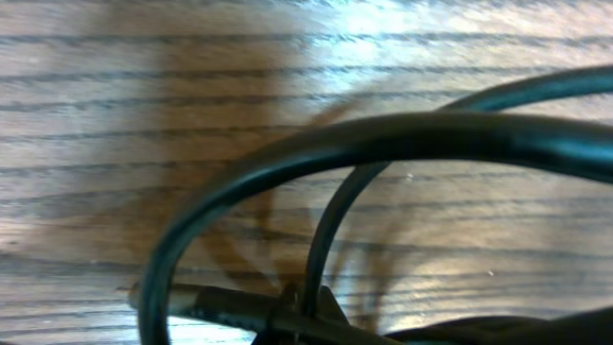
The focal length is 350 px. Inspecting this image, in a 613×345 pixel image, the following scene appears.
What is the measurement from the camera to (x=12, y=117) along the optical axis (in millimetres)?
74

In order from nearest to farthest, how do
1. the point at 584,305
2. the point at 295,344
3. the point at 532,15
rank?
the point at 295,344 → the point at 532,15 → the point at 584,305

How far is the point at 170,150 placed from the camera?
0.265 feet

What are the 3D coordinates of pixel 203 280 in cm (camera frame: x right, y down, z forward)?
(-2.7, 2.9, 9.1)

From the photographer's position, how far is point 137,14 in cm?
7.2

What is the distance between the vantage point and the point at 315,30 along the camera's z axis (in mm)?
79

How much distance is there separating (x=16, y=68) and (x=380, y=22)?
0.257 feet

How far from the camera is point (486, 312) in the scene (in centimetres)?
11.2

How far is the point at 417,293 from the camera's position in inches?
4.14

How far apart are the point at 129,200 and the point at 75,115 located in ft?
0.072

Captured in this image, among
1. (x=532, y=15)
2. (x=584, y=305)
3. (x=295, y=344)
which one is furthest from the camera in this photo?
(x=584, y=305)

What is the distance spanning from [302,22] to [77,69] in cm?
4.9

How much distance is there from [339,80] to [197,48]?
0.108ft

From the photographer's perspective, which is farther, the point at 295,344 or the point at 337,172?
the point at 337,172

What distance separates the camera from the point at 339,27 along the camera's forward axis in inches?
3.14

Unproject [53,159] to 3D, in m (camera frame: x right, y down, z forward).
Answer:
(-0.056, -0.003, 0.077)

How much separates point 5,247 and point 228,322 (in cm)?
5.5

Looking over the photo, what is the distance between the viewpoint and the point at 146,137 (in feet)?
0.260

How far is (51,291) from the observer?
0.085 meters

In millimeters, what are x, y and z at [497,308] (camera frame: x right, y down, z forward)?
(64, 46, 113)

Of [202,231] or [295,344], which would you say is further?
[202,231]

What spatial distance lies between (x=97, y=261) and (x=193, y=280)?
0.078 feet

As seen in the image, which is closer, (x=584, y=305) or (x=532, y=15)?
(x=532, y=15)
